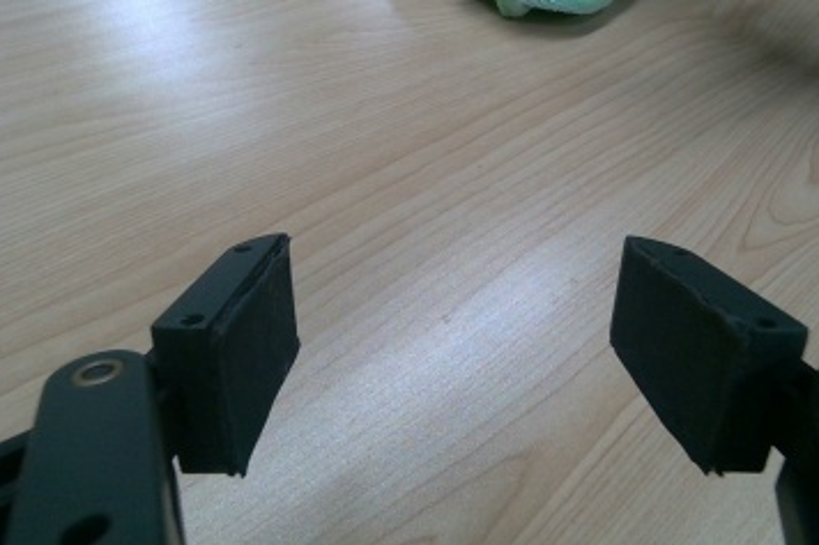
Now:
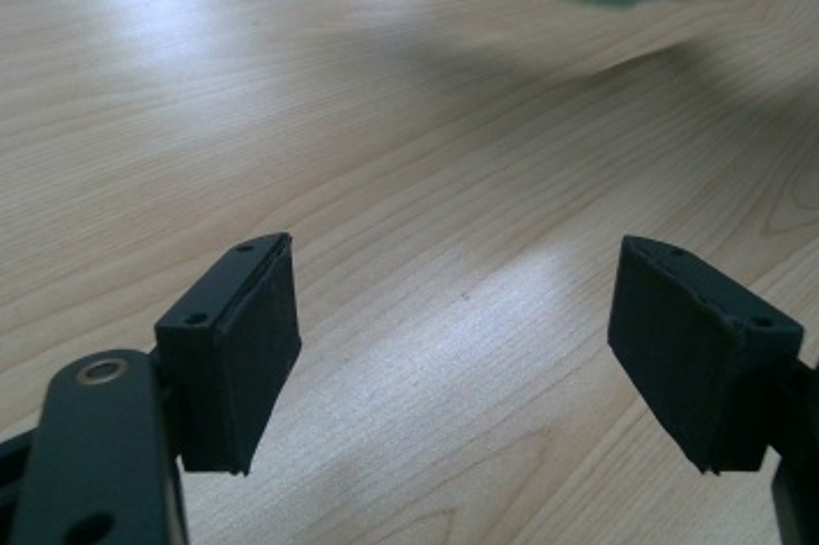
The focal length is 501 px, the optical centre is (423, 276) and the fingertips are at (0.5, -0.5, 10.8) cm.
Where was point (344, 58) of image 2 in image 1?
[327, 80]
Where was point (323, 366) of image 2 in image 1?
[304, 393]
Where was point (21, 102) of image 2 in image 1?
[3, 129]
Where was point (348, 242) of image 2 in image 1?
[329, 266]
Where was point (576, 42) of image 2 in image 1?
[555, 60]
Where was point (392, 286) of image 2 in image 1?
[372, 310]
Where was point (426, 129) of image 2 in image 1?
[408, 151]
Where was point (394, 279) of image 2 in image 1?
[375, 303]
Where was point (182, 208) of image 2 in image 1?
[164, 234]
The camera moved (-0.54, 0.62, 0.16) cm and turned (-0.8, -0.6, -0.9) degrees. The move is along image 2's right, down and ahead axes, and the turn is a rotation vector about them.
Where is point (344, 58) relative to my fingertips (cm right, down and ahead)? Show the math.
Same point in image 1: (327, 80)
Lens distortion: small
With the camera's turn undone = (327, 80) rotated by (0.8, 0.6, 0.9) degrees = (335, 71)
Parallax in y = 71 − 58 = 13 px
Pixels from centre = 71 − 276 = -205 px
Depth = (focal length × move down − pixels from centre × move ahead) / parallax = (501 × 0.62 − (-205) × 0.16) / 13 = (310.62 − (-32.8)) / 13 = 343.42 / 13 = 26.4 cm
Right of the camera = (x − centre x) × depth / focal length = (344 − 423) × 26.4 / 501 = -4.2 cm
Down from the camera = (y − centre y) × depth / focal length = (58 − 276) × 26.4 / 501 = -11.5 cm
Offset = (right, down, depth) − fingertips = (-4.2, -11.5, 26.4) − (0.5, -0.5, 10.8) = (-4.7, -11.0, 15.6) cm
Would the fingertips close on that exact spot? no
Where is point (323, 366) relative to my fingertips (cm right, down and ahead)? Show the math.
Same point in image 1: (304, 393)
Lens distortion: small
With the camera's turn undone = (304, 393) rotated by (0.8, 0.6, 0.9) degrees = (308, 384)
Parallax in y = 384 − 366 = 18 px
Pixels from centre = 384 − 276 = 108 px
Depth = (focal length × move down − pixels from centre × move ahead) / parallax = (501 × 0.62 − 108 × 0.16) / 18 = (310.62 − 17.28) / 18 = 293.34 / 18 = 16.3 cm
Right of the camera = (x − centre x) × depth / focal length = (323 − 423) × 16.3 / 501 = -3.3 cm
Down from the camera = (y − centre y) × depth / focal length = (366 − 276) × 16.3 / 501 = 2.9 cm
Offset = (right, down, depth) − fingertips = (-3.3, 2.9, 16.3) − (0.5, -0.5, 10.8) = (-3.8, 3.4, 5.5) cm
Would the fingertips close on that exact spot? no
